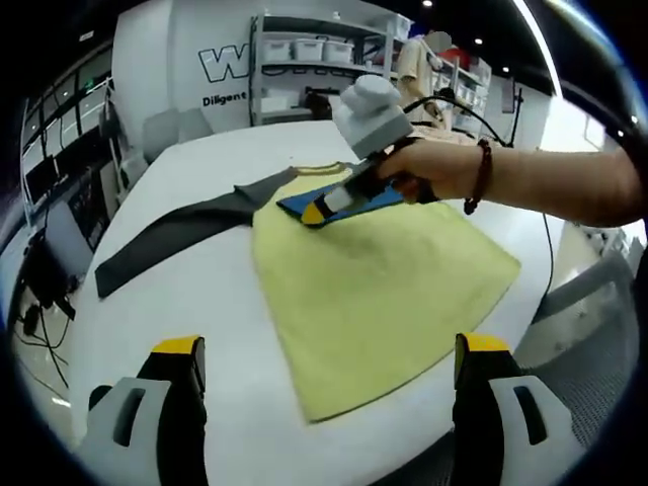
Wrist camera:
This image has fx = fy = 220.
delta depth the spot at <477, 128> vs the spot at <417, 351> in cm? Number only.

323.0

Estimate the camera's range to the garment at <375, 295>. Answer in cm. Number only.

21.5

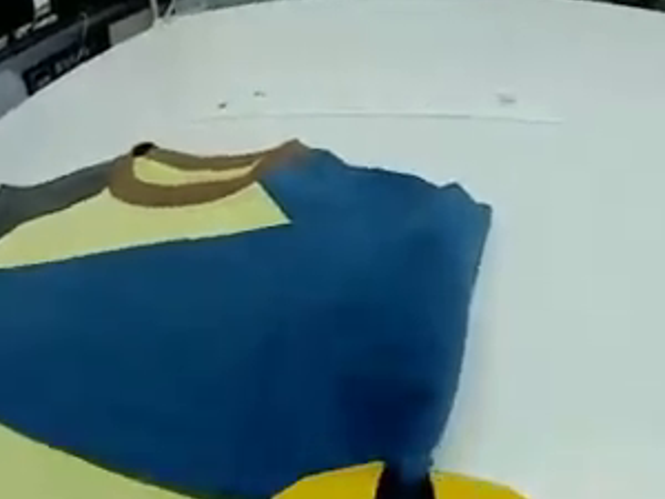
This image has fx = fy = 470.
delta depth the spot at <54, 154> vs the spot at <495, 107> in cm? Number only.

7.0

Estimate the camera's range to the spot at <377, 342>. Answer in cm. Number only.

14.4

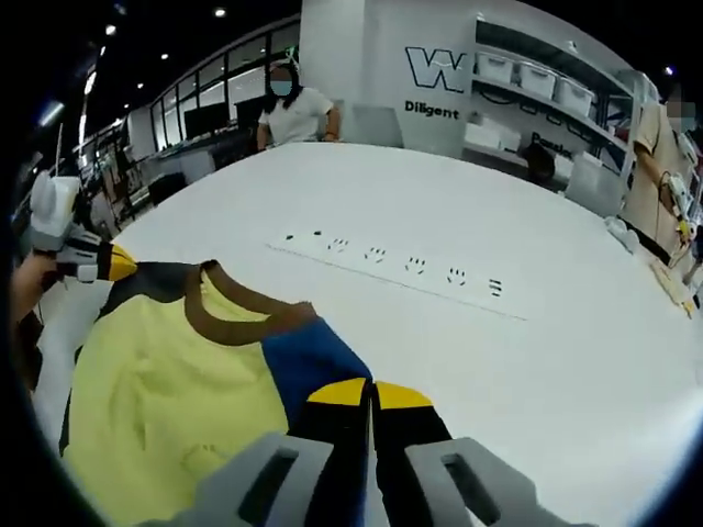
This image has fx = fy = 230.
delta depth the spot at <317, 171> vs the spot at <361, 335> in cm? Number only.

29.3

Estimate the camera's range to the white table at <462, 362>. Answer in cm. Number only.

14.7

